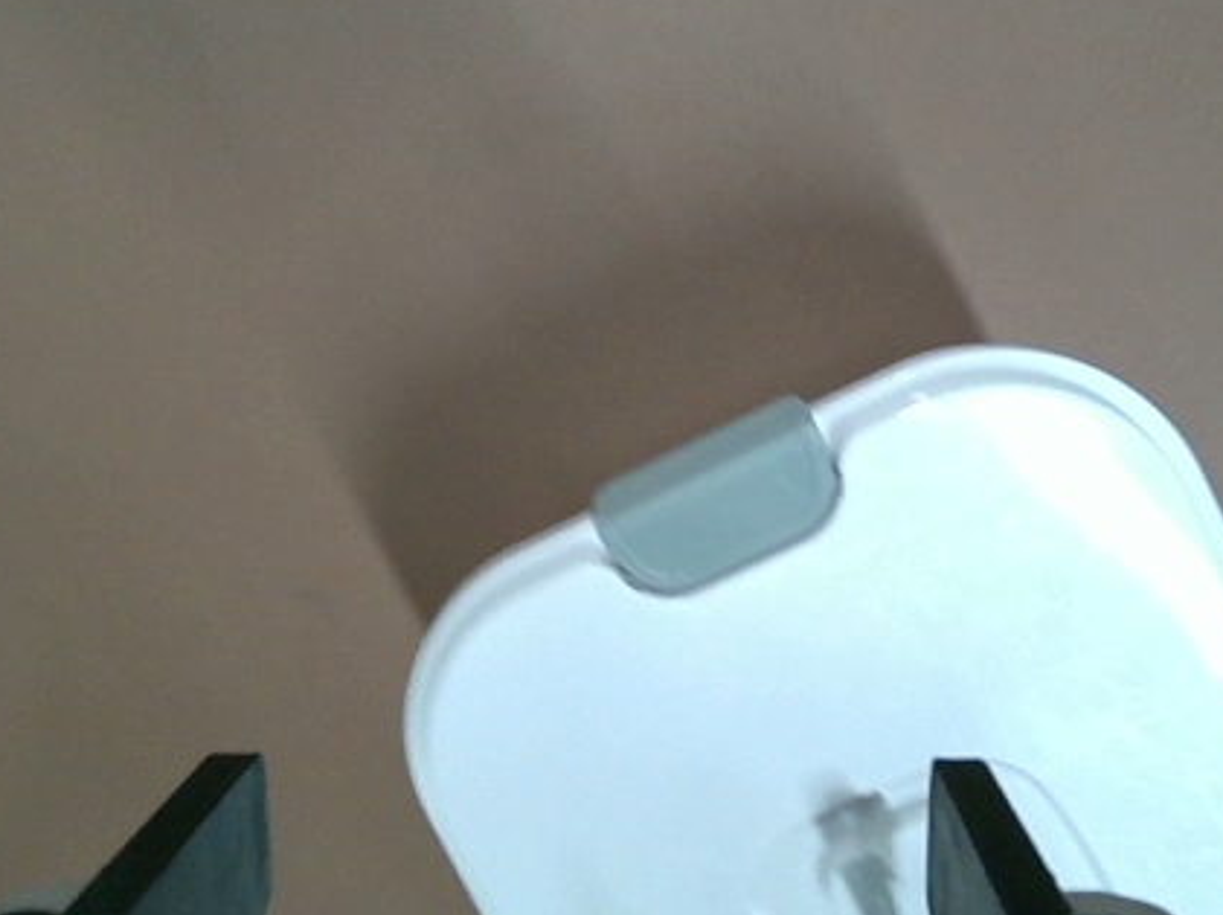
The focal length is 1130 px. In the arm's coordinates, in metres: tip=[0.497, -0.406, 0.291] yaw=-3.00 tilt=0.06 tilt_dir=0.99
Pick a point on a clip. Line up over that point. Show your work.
Clip: pixel (718, 498)
Going straight down, the gripper lands at: (651, 555)
Gap right in the picture ≈ 0.018 m
Gap up in the picture ≈ 0.016 m
Picture right, in the arm's axes = (cos(yaw), sin(yaw)) = (cos(-3.00), sin(-3.00)) = (-0.990, -0.141)
Picture up, in the arm's axes = (-sin(yaw), cos(yaw)) = (0.141, -0.990)
Move = gap right · picture right + gap up · picture up = 0.018 · (-0.990, -0.141) + 0.016 · (0.141, -0.990) = (-0.016, -0.018) m
Target = tip + move = (0.497, -0.406) + (-0.016, -0.018) = (0.481, -0.424) m
Length of the move = √((-0.016)² + (-0.018)²) = 0.024 m
Already lined up (within 0.02 m)? 0.024 ≥ 0.02, so no
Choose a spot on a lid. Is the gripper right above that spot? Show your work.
Lid: pixel (1038, 556)
Going straight down, the gripper lands at: (651, 555)
Gap right in the picture ≈ 0.104 m
Gap up in the picture ≈ -0.003 m
Picture right, in the arm's axes = (cos(yaw), sin(yaw)) = (cos(-3.00), sin(-3.00)) = (-0.990, -0.141)
Picture up, in the arm's axes = (-sin(yaw), cos(yaw)) = (0.141, -0.990)
Move = gap right · picture right + gap up · picture up = 0.104 · (-0.990, -0.141) + (-0.003) · (0.141, -0.990) = (-0.103, -0.012) m
Target = tip + move = (0.497, -0.406) + (-0.103, -0.012) = (0.394, -0.418) m
Length of the move = √((-0.103)² + (-0.012)²) = 0.104 m
Lined up (within 0.02 m)? 0.104 ≥ 0.02, so no
